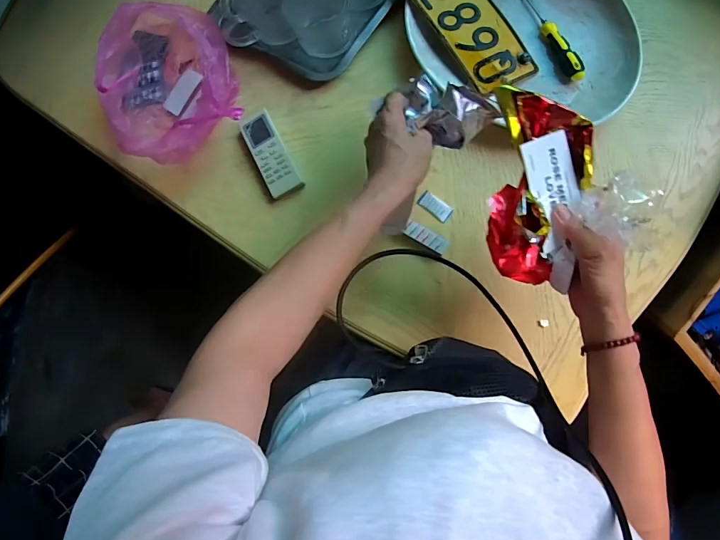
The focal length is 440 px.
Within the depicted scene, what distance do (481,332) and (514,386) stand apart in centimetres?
16.8

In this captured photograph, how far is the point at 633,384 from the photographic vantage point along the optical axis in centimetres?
32.2

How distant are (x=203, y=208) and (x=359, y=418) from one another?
396mm

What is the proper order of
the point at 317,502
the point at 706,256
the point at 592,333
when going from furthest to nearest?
the point at 706,256 > the point at 592,333 > the point at 317,502

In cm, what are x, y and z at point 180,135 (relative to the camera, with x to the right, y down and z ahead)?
(-22.8, -17.9, 51.6)

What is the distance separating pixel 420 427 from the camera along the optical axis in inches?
9.29

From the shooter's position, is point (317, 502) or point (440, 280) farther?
point (440, 280)

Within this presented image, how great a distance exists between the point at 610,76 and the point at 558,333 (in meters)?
0.351

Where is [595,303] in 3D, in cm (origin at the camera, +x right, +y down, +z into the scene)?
(20.5, 2.4, 34.4)

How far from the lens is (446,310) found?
554 mm

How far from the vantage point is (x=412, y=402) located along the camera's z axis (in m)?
0.342

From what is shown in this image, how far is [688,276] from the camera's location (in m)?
0.482

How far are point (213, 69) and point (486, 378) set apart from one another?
0.465 m

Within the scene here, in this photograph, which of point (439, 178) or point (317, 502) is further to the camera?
point (439, 178)

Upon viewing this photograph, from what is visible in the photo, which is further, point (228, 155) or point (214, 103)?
point (228, 155)

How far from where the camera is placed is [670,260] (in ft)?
1.584

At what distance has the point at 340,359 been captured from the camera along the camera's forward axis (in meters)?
0.543

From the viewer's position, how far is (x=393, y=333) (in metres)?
0.553

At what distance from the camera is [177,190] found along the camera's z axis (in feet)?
1.983

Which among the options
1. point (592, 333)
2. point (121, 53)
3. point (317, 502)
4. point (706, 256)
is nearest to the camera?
point (317, 502)

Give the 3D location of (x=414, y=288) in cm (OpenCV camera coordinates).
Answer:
(6.7, 2.3, 53.9)

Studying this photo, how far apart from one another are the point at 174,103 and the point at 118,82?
0.318 ft

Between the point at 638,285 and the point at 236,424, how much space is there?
503 mm
